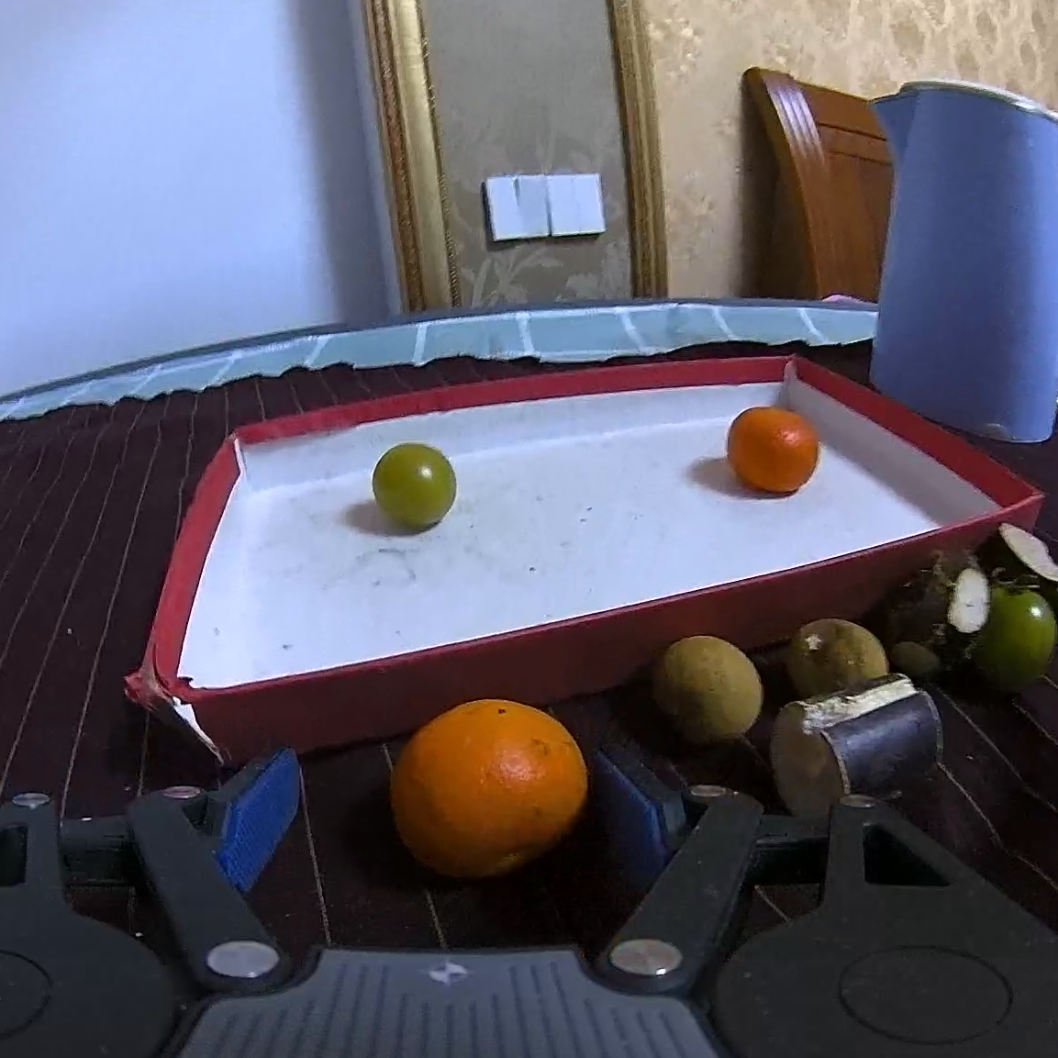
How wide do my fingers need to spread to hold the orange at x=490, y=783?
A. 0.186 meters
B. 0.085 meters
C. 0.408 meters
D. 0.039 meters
D. 0.039 meters
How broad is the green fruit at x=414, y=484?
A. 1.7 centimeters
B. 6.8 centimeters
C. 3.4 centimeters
C. 3.4 centimeters
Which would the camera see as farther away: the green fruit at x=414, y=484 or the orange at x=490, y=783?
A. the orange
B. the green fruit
B. the green fruit
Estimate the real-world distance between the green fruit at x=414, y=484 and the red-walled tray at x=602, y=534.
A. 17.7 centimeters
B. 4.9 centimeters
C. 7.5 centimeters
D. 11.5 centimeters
C. 7.5 centimeters
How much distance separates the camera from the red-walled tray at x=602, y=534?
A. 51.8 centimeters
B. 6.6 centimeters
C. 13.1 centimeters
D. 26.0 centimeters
D. 26.0 centimeters
